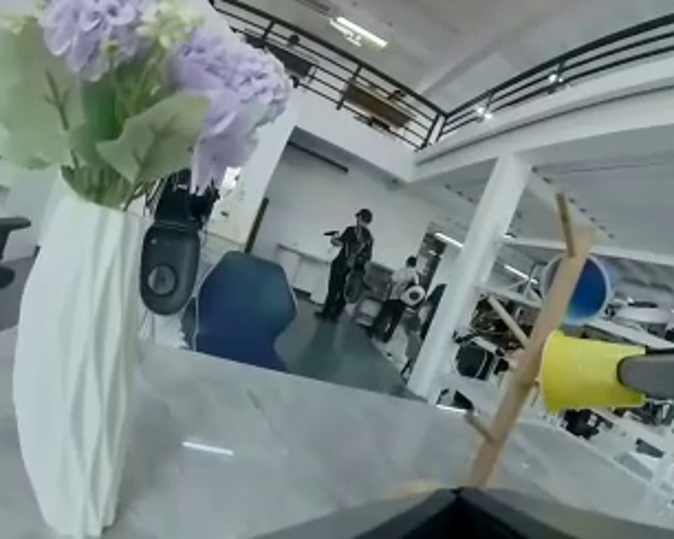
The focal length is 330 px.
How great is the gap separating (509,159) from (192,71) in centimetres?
310.3

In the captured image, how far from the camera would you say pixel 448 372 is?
2.701 m

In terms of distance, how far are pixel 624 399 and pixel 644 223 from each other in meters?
4.081

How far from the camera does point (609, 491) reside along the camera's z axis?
38.3 centimetres

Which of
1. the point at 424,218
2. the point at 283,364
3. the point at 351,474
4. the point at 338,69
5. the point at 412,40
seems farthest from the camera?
the point at 412,40

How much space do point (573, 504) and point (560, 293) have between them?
38.6cm

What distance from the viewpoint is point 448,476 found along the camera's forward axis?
0.378 metres

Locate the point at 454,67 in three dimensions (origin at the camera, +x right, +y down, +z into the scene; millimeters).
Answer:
(1886, -3786, 5513)

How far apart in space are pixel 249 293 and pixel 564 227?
4.746 ft

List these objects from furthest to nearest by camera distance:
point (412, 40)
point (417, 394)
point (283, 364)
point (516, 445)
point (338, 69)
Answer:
point (412, 40)
point (338, 69)
point (417, 394)
point (283, 364)
point (516, 445)

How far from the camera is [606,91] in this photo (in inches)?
64.76

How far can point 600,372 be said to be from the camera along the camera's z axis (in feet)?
0.599

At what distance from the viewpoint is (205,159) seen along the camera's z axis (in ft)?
0.508

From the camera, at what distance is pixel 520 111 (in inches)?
101.19

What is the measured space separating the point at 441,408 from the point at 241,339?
1120 millimetres

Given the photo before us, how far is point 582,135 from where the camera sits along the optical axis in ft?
6.131

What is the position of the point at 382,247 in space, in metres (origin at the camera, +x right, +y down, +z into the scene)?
(0.744, -0.382, 5.671)

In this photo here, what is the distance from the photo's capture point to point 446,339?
2678 millimetres

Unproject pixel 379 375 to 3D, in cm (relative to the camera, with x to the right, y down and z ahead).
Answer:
(38.9, 103.0, 314.6)

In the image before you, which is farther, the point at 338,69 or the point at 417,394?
the point at 338,69

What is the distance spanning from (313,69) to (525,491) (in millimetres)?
5741

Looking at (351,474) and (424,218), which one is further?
(424,218)
